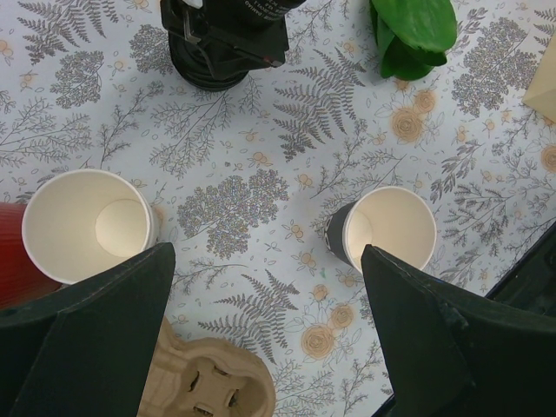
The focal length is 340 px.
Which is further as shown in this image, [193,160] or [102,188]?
[193,160]

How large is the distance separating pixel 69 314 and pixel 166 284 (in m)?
0.066

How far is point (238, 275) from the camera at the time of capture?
39.1 cm

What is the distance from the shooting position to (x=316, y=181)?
0.411m

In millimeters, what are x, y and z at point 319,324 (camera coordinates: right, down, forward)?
(57, 133, 402)

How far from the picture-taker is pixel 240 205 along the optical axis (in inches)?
15.57

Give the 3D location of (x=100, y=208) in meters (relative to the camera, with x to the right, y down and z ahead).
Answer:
(-0.173, -0.003, 0.343)

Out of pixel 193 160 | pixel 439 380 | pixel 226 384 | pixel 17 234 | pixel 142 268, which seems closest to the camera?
pixel 439 380

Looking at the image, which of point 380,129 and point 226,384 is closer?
point 226,384

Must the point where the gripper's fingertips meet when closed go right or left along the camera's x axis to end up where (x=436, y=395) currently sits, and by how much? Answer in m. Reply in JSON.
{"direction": "right", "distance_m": 0.043}

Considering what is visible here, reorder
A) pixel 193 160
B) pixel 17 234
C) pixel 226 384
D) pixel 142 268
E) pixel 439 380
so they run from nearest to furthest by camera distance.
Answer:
pixel 439 380
pixel 142 268
pixel 17 234
pixel 226 384
pixel 193 160

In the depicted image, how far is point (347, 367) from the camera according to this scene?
40.5 centimetres

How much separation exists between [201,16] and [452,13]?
0.313 metres

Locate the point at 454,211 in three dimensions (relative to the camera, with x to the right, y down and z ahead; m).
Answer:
(0.237, 0.000, 0.436)

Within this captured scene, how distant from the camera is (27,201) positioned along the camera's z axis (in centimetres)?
36.1

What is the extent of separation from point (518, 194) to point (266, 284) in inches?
14.12

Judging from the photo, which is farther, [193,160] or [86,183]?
[193,160]

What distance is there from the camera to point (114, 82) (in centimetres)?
38.1

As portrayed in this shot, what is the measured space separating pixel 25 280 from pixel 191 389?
0.188 meters

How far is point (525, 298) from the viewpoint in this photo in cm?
44.6

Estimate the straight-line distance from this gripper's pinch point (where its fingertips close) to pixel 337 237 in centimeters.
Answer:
19.4

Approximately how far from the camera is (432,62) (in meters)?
0.404

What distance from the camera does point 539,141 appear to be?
46.1cm

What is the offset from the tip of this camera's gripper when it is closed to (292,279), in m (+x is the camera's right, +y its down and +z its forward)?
(0.026, 0.061, 0.251)

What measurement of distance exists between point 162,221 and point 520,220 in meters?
0.461

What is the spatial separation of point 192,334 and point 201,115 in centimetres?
24.9

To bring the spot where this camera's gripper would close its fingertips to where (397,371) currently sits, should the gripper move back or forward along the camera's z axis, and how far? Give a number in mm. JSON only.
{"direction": "back", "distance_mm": 40}
